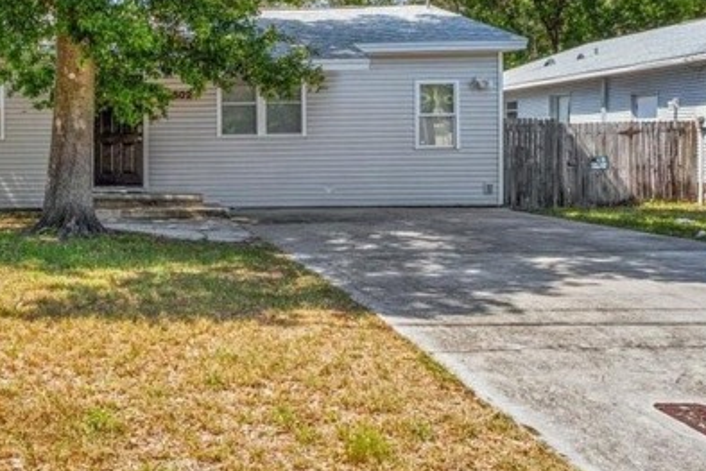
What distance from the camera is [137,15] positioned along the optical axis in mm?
7930

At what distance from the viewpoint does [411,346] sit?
5262 mm

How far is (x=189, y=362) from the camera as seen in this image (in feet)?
15.1

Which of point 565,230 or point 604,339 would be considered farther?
point 565,230

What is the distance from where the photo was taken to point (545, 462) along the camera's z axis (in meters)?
3.62

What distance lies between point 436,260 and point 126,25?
13.9 ft

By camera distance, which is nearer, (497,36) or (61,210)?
(61,210)

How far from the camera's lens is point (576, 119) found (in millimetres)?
22669

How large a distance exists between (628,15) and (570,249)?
74.1 feet

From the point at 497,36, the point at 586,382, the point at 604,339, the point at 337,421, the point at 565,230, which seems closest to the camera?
the point at 337,421

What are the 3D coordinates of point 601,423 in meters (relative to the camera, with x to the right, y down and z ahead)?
(1.15, 0.88, 4.17)

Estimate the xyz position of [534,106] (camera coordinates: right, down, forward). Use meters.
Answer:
(5.41, -4.03, 24.92)

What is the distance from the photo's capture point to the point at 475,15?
28.2 m

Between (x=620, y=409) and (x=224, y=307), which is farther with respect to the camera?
(x=224, y=307)

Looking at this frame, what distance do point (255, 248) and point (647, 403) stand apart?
18.3 feet

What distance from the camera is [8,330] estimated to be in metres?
5.08

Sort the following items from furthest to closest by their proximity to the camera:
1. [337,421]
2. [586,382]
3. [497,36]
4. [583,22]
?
[583,22]
[497,36]
[586,382]
[337,421]

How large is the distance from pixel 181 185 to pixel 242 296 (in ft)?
25.0

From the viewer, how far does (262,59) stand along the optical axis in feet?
35.7

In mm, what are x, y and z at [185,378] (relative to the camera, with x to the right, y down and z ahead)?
(-944, 800, 4324)

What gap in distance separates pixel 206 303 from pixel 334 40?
30.3 feet

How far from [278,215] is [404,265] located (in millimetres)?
5050

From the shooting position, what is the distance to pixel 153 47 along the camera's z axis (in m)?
8.03
